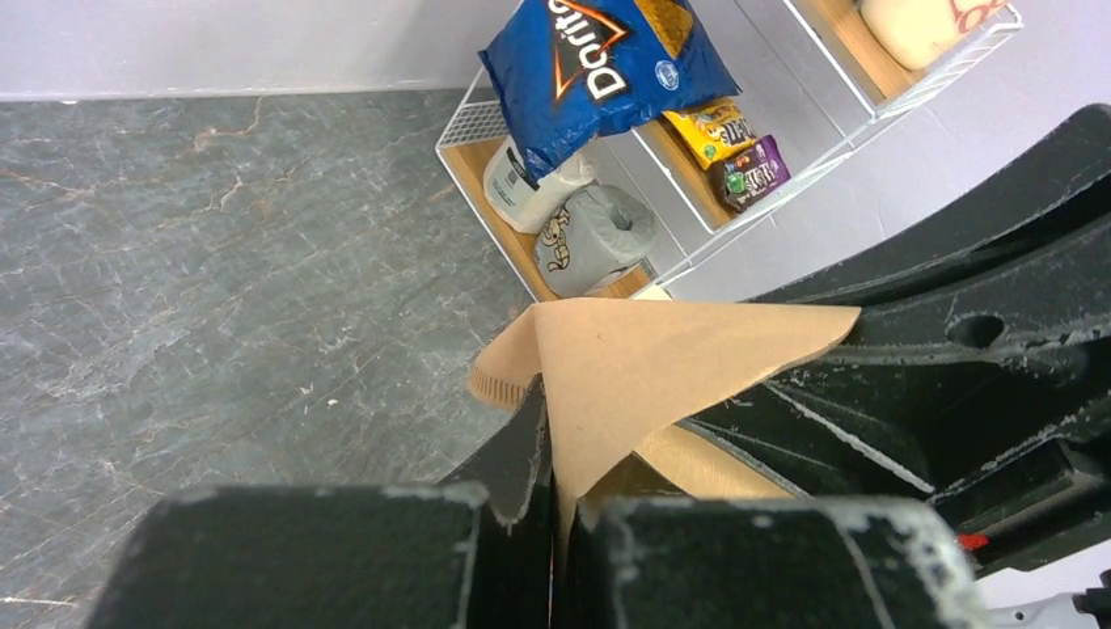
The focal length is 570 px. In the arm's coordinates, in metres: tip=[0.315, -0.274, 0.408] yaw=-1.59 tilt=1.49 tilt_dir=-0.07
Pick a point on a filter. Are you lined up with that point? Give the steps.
Filter: at (657, 368)
Where the gripper would land if it went straight down: (557, 386)
Gap right in the picture ≈ 0.001 m
Gap up in the picture ≈ -0.013 m (measured parallel to the ground, though from here the point appears above the landing spot)
Picture right, in the arm's axes = (cos(yaw), sin(yaw)) = (cos(-1.59), sin(-1.59)) = (-0.019, -1.000)
Picture up, in the arm's axes = (-sin(yaw), cos(yaw)) = (1.000, -0.019)
Move = gap right × picture right + gap up × picture up = 0.001 × (-0.019, -1.000) + (-0.013) × (1.000, -0.019) = (-0.013, -0.001) m
Target = tip + move = (0.315, -0.274) + (-0.013, -0.001) = (0.302, -0.275) m
Length of the move = √((-0.013)² + (-0.001)²) = 0.013 m
Lined up (within 0.02 m)? 0.013 < 0.02, so yes
